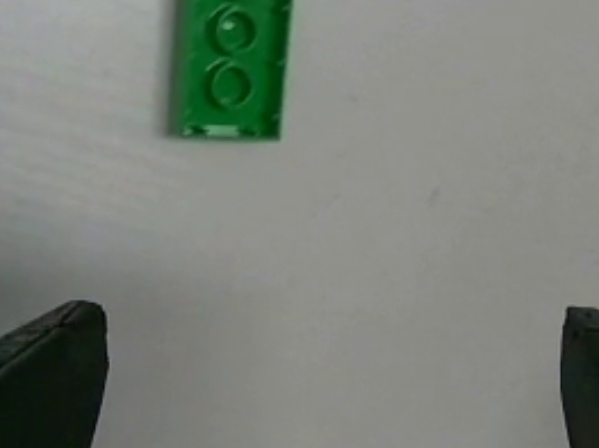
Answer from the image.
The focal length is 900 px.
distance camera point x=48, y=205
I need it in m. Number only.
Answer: 0.262
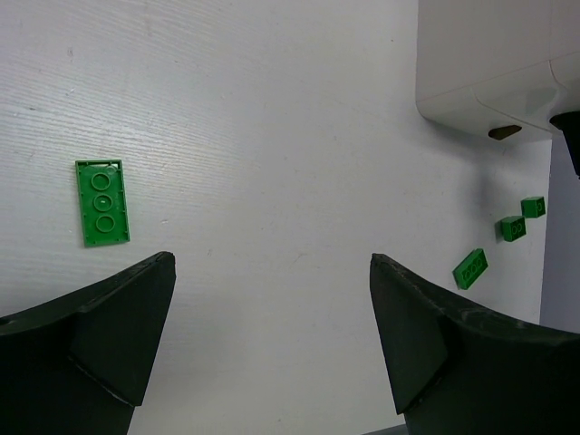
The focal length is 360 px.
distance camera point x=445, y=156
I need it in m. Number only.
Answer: 0.497
